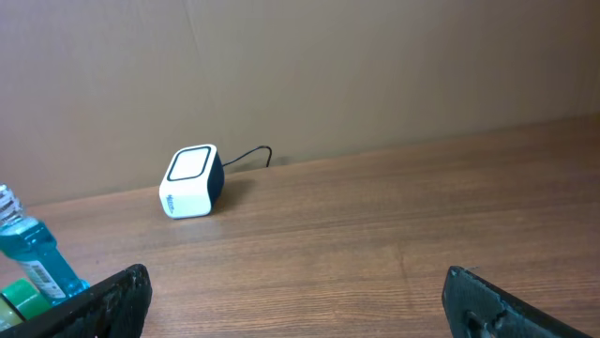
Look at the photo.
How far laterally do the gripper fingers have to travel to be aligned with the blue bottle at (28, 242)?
Left 27 centimetres.
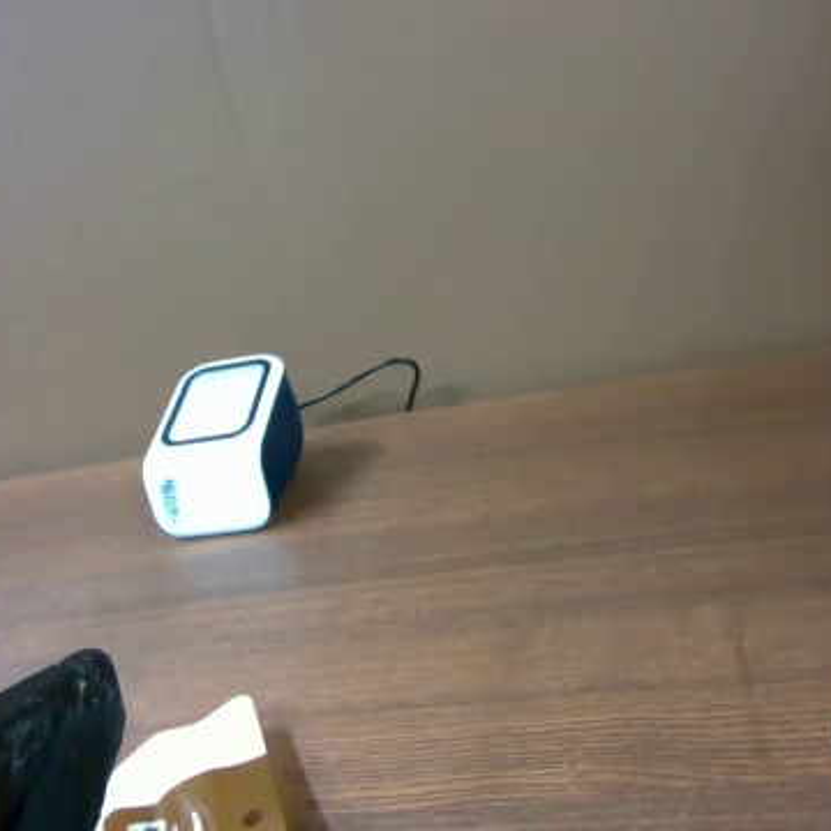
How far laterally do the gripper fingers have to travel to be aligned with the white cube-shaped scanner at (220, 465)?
Left 18 centimetres.
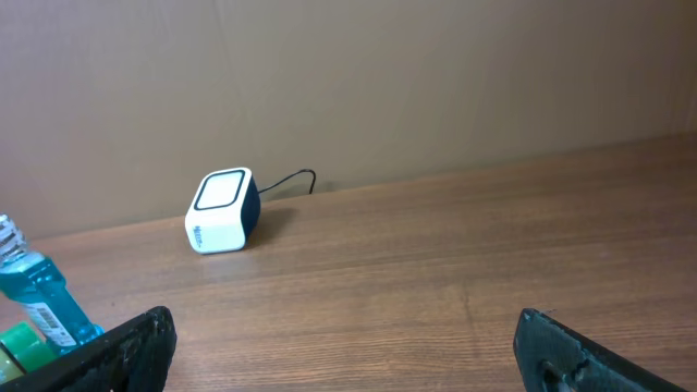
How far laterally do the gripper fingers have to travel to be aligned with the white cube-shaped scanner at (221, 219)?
Left 18 centimetres.
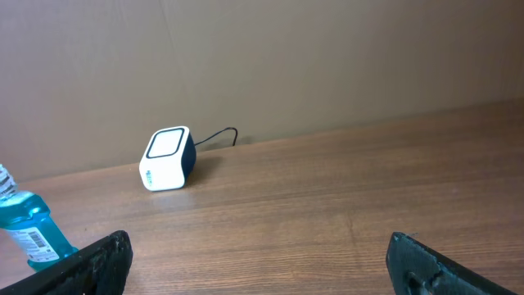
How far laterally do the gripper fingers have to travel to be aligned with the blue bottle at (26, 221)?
Left 28 centimetres.
